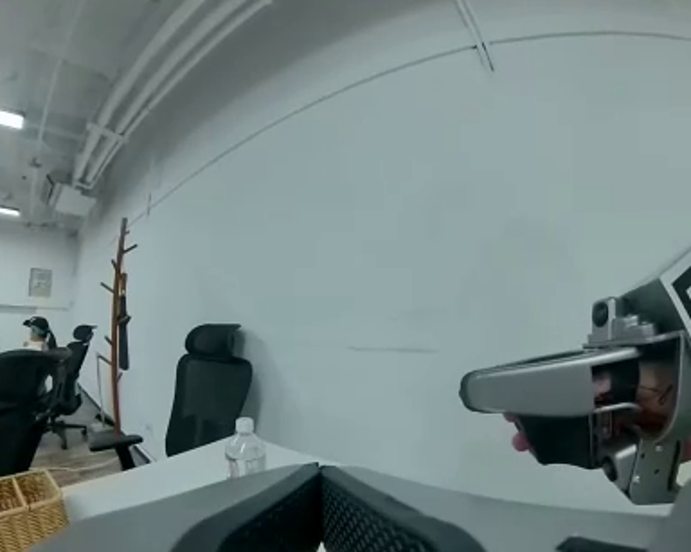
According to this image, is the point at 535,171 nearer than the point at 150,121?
Yes

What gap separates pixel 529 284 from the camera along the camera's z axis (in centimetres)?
65.2

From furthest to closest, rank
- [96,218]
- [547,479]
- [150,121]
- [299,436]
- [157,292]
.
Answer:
1. [96,218]
2. [150,121]
3. [157,292]
4. [299,436]
5. [547,479]

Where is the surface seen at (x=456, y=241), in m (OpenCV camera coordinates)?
(0.319, -0.104, 0.770)

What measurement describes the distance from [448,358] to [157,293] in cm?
189.1

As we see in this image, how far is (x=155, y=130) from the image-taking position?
2.31m

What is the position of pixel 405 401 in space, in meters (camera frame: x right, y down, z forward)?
(0.186, 0.371, 0.744)

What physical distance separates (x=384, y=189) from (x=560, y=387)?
0.88 metres

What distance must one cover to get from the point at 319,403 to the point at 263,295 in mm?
506

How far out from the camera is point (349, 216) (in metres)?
0.96

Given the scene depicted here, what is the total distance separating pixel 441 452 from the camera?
25.87 inches

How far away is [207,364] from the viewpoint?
3.514 ft

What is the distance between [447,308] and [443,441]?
38.6cm

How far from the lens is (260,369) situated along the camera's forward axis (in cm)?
105.3

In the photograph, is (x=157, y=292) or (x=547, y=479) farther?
(x=157, y=292)

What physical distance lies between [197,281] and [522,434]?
1.58 m

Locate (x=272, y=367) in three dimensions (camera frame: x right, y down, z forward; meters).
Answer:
(-0.294, 0.366, 1.018)

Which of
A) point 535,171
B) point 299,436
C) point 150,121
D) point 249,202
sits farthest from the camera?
point 150,121

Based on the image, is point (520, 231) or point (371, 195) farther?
point (371, 195)

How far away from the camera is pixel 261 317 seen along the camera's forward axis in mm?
1096

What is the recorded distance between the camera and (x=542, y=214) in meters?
0.67

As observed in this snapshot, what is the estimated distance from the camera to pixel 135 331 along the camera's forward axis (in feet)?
5.97

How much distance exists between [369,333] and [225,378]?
0.63 m
